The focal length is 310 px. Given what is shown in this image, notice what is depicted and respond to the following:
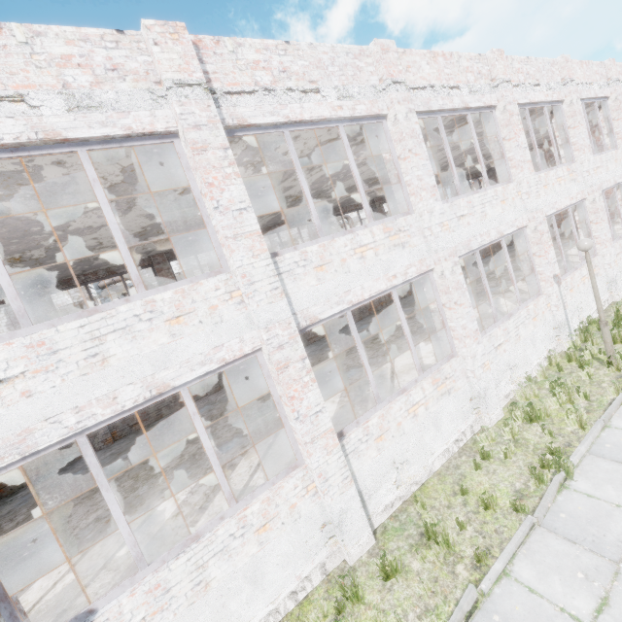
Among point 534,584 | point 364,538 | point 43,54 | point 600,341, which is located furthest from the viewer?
point 600,341

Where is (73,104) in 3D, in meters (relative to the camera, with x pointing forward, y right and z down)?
(4.01, -3.06, -2.66)

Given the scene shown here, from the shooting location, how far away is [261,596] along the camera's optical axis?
479 centimetres

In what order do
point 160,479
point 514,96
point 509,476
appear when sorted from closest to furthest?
point 509,476
point 160,479
point 514,96

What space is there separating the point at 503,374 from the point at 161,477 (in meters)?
9.44

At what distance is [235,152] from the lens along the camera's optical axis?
6.67 metres

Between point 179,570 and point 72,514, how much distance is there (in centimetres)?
594

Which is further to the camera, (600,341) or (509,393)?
(600,341)

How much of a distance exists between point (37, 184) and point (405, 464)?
27.9ft

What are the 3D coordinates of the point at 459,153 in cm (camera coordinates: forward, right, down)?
(1516, 723, -770)

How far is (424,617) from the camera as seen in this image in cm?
429

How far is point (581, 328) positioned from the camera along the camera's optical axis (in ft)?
33.3

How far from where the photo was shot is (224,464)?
7770mm

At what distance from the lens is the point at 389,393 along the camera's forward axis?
8375 millimetres

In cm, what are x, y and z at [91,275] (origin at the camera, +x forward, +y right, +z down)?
(1253, -883, -143)

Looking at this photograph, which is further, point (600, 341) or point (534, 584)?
point (600, 341)

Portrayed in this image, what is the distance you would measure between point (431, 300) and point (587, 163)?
9.23 meters

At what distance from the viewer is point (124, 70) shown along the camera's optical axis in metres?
4.32

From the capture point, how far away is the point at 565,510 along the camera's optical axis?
5.01 meters

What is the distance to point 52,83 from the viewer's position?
3.92 meters

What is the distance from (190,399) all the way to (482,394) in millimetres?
6536

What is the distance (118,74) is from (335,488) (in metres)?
7.07

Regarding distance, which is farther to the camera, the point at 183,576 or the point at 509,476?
the point at 509,476
